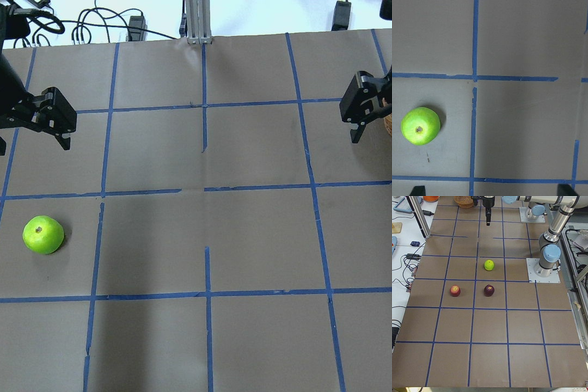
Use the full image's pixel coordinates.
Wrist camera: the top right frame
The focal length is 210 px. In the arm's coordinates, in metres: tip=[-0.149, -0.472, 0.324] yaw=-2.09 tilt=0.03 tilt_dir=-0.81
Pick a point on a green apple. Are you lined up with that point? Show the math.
Green apple: pixel (420, 125)
Spot straight below the gripper: (478, 124)
Error right in the image ≈ -0.117 m
Error up in the image ≈ 0.011 m
Image right, in the arm's axes = (cos(yaw), sin(yaw)) = (cos(-2.09), sin(-2.09)) = (-0.496, -0.868)
Image up, in the arm's axes = (-sin(yaw), cos(yaw)) = (0.868, -0.496)
Move = error right × image right + error up × image up = -0.117 × (-0.496, -0.868) + 0.011 × (0.868, -0.496) = (0.068, 0.096) m
Target = tip + move = (-0.149, -0.472) + (0.068, 0.096) = (-0.081, -0.376) m
Distance to move = √(0.068² + 0.096²) = 0.118 m
Lined up (within 0.02 m)? 0.118 ≥ 0.02, so no
